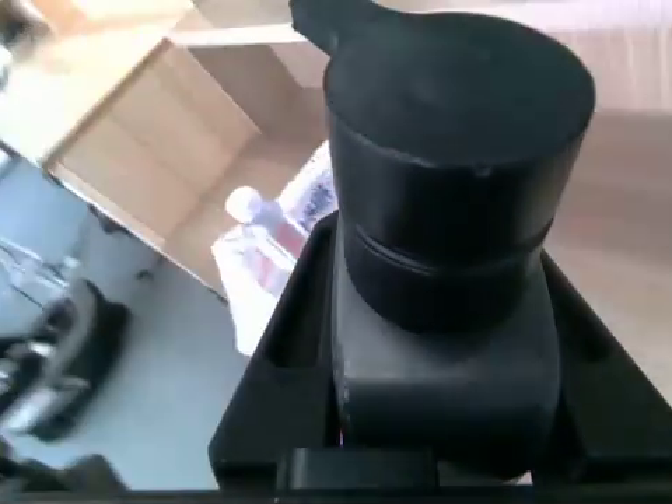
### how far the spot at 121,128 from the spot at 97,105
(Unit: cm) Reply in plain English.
About 5.4 cm apart.

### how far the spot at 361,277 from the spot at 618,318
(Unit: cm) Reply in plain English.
About 46.4 cm apart.

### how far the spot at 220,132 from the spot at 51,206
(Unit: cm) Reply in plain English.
About 289.6 cm apart.

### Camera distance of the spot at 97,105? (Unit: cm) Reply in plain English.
It's about 81.9 cm away.

